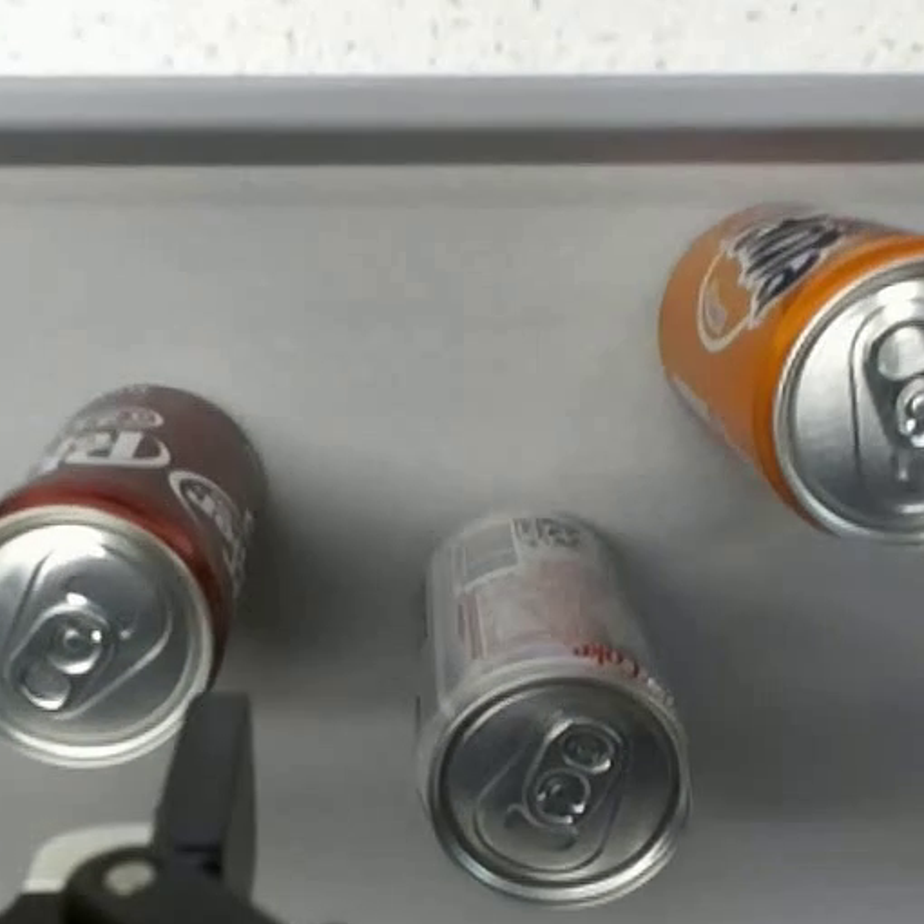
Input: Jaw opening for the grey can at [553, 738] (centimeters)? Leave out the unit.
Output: 5.0
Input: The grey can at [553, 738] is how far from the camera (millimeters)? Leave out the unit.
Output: 266
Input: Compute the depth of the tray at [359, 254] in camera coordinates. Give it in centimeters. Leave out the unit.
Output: 33.1
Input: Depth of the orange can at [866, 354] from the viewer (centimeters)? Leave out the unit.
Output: 23.5
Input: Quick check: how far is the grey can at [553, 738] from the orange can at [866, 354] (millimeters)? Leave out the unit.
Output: 93
